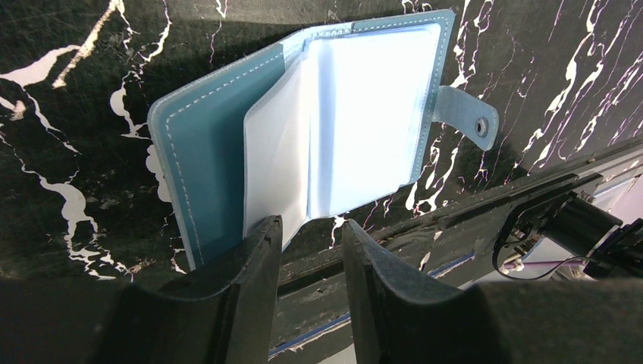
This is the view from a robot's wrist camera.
Question: What lateral offset separates the wallet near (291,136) from the gripper's fingertips? Use centimetres.
Answer: The left-right offset of the wallet with respect to the end effector is 0.8 centimetres to the left.

Question: Given the gripper's current pointing direction, how far ahead of the fingertips is the wallet? Use centimetres.
Answer: The gripper's remaining advance to be level with the wallet is 2.5 centimetres.

